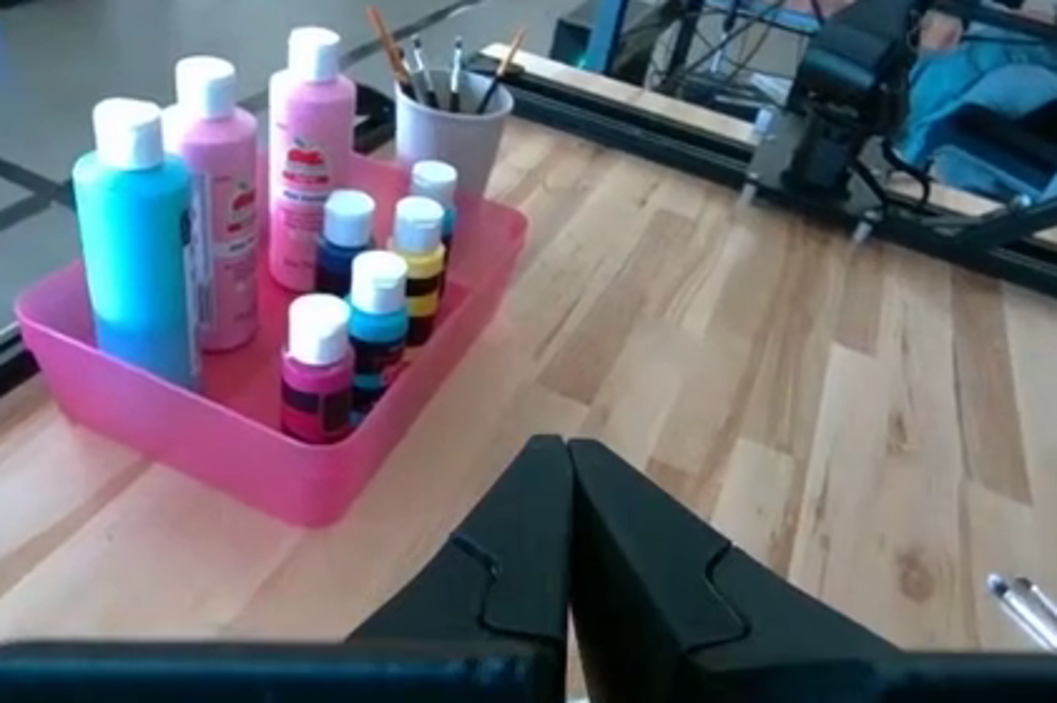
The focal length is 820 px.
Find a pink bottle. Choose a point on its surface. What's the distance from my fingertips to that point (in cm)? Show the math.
Where the fingertips would meet: pixel (564, 489), depth ≈ 11.0 cm
Pink bottle: pixel (214, 129), depth ≈ 40.4 cm
Ahead = object depth - fingertip depth = 40.4 - 11.0 = 29.4 cm
Right of the fingertips ≈ -14.7 cm
Down from the fingertips ≈ -12.8 cm
Distance = √(ahead² + right² + down²) = √(29.4² + (-14.7)² + (-12.8)²) = 35.3 cm
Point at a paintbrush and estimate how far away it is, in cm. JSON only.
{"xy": [488, 101], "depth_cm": 59.1}
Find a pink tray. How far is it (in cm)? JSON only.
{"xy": [209, 433], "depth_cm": 37.2}
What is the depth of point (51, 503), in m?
0.383
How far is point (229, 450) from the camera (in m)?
0.375
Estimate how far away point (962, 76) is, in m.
1.952
